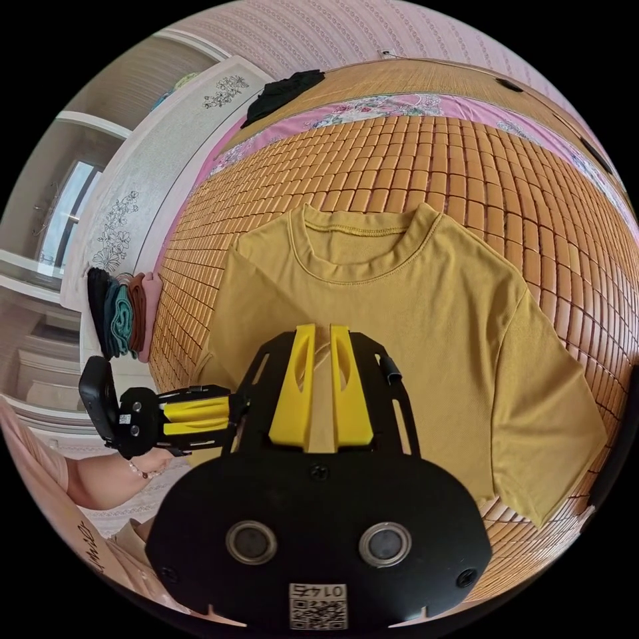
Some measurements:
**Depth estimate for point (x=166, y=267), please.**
0.544 m.

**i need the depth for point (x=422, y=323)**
0.148 m.

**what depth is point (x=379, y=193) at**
0.185 m.

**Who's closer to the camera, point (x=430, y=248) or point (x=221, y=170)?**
Point (x=430, y=248).

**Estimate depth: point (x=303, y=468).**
0.044 m.

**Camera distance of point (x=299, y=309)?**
0.210 m.

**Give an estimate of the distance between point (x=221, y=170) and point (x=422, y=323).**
0.809 m.

